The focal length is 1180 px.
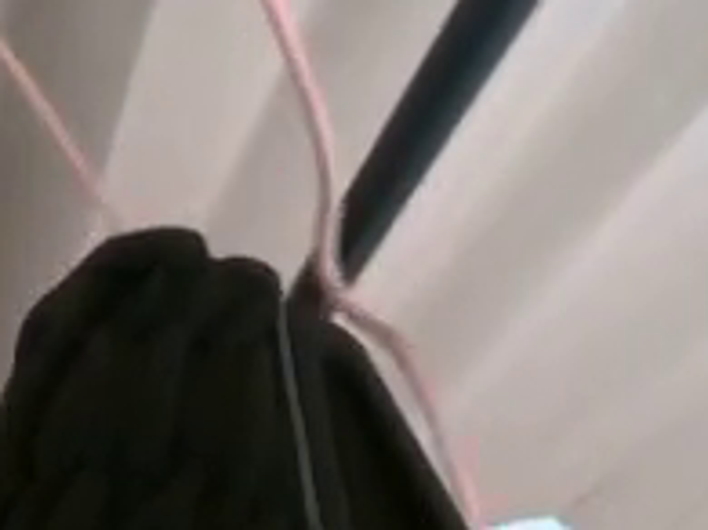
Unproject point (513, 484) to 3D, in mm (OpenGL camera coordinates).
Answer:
(181, -259, -1398)

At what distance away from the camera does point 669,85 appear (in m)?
0.916

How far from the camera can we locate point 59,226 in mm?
1013

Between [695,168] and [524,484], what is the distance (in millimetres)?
531

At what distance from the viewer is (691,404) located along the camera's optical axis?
4.152 ft

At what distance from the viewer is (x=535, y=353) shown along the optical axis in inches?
46.82

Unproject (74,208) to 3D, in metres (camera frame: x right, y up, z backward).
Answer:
(-0.243, 0.049, -0.997)

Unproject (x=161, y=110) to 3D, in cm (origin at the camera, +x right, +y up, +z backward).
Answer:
(-15.2, 11.9, -91.7)

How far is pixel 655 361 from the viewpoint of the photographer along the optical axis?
1205 millimetres

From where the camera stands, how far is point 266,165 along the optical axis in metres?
0.984

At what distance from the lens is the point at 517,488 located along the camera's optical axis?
1.406 meters

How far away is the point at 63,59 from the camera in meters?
0.867

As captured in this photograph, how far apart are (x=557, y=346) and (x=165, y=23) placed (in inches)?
20.93

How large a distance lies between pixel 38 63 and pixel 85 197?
149 mm

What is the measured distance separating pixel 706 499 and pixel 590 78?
2.299 feet

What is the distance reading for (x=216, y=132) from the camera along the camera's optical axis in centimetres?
95.1
